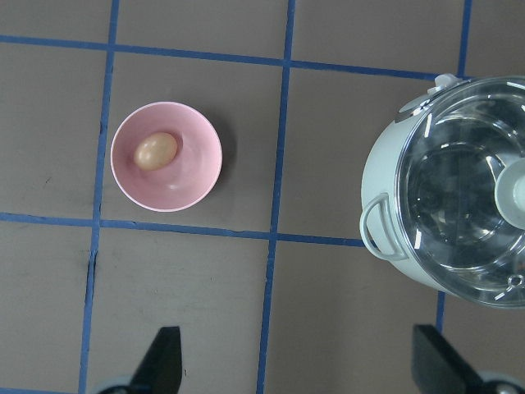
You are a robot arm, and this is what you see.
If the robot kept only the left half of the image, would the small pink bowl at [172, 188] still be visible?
yes

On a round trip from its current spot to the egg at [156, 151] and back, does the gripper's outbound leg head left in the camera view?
yes

